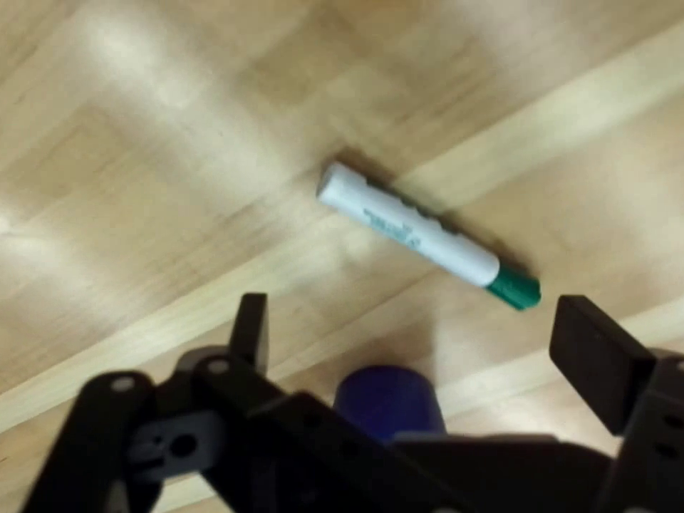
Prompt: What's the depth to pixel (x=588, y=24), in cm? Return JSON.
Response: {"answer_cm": 20.3}

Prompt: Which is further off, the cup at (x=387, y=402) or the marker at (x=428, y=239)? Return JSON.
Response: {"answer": "cup"}

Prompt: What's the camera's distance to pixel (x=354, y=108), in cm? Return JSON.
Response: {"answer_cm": 22.3}

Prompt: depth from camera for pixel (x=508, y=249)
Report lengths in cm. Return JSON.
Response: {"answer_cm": 26.1}

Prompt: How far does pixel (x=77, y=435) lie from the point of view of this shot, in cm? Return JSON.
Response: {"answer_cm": 8.9}

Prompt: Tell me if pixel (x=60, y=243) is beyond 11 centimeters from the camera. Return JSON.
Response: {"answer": true}

